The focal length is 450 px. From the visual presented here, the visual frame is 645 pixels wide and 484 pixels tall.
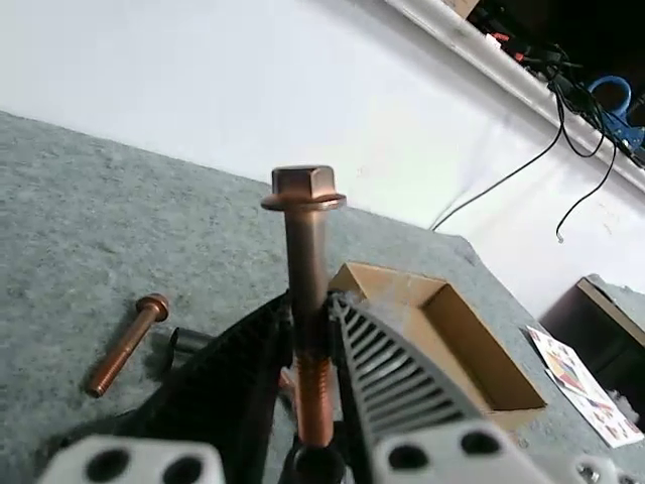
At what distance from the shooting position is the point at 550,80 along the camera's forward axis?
2.014ft

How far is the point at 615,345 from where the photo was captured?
3.395ft

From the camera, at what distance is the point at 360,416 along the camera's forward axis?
0.081 meters

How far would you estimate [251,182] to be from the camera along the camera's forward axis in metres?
0.523

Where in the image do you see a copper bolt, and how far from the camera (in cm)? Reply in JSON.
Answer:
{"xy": [305, 253], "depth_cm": 10.7}

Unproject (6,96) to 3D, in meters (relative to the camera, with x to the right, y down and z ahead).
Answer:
(-0.261, -0.119, 0.374)

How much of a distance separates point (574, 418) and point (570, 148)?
44.1 cm

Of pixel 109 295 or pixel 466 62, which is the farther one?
pixel 466 62

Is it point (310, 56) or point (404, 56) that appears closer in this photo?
point (310, 56)

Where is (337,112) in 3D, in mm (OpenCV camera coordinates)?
(17, -148, 524)

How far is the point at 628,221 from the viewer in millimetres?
997

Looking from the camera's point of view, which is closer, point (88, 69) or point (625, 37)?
point (88, 69)

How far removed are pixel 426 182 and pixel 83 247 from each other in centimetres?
49.2

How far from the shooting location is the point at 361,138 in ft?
1.853

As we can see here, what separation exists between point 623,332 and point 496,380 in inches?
31.94

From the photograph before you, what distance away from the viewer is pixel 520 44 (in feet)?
1.966

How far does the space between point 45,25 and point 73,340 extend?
26.1 cm

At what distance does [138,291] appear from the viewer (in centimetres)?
29.7
